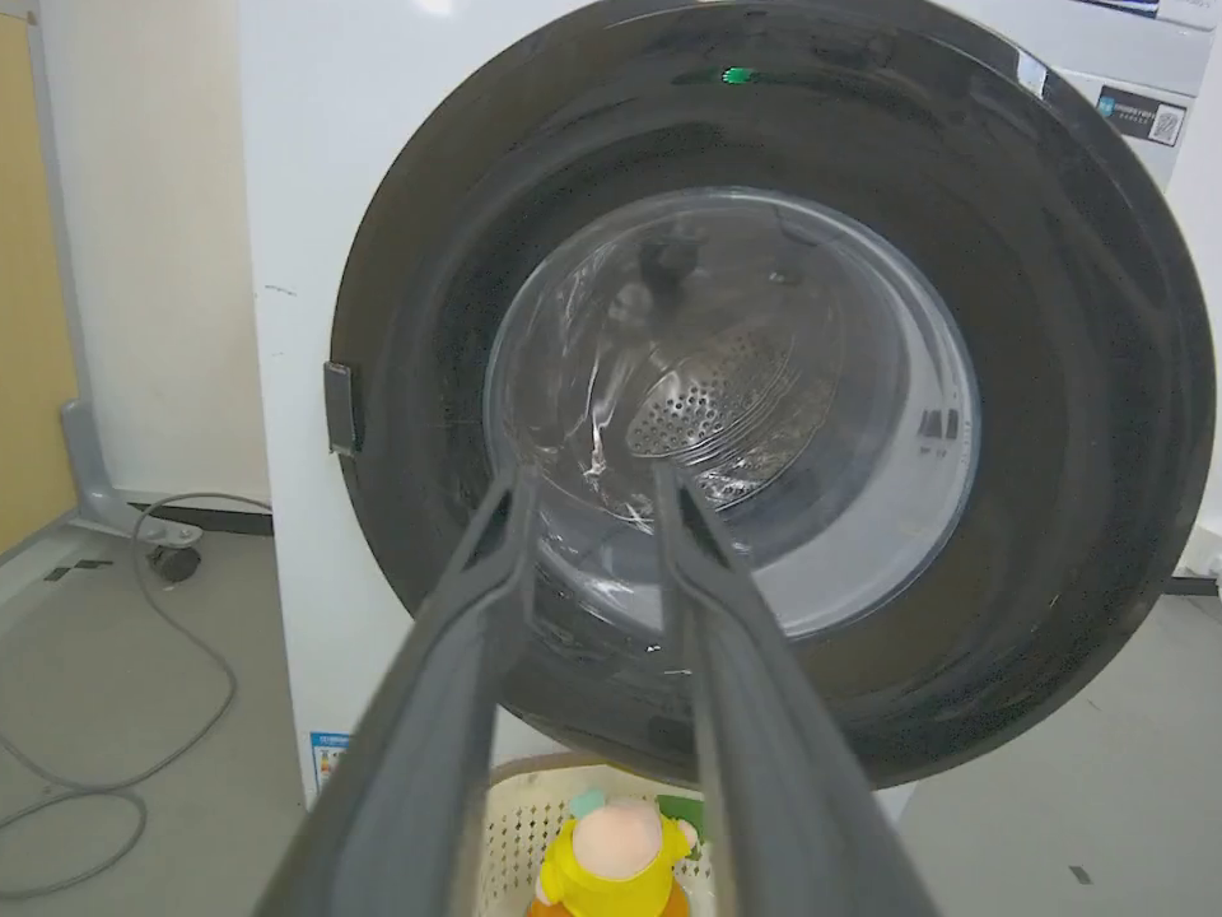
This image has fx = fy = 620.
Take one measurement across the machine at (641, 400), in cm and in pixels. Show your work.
Physical size: about 55.4 cm
Opposite edges: (264, 400), (1212, 400)
Size in the image = 1212 - 264 = 948 px
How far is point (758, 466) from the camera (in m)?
0.514
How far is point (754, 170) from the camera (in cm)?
37.9
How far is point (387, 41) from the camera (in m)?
0.361
